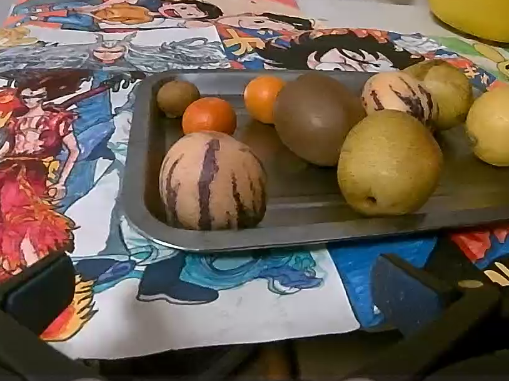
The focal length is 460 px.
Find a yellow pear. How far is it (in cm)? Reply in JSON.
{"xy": [389, 162], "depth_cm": 20.5}
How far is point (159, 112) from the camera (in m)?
0.320
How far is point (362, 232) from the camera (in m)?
0.203
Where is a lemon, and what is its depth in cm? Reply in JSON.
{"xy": [505, 125], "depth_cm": 26.1}
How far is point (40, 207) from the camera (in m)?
0.236
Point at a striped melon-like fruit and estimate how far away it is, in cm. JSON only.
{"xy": [212, 181], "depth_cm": 20.0}
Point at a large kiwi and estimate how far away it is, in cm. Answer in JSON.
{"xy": [314, 118], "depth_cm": 25.9}
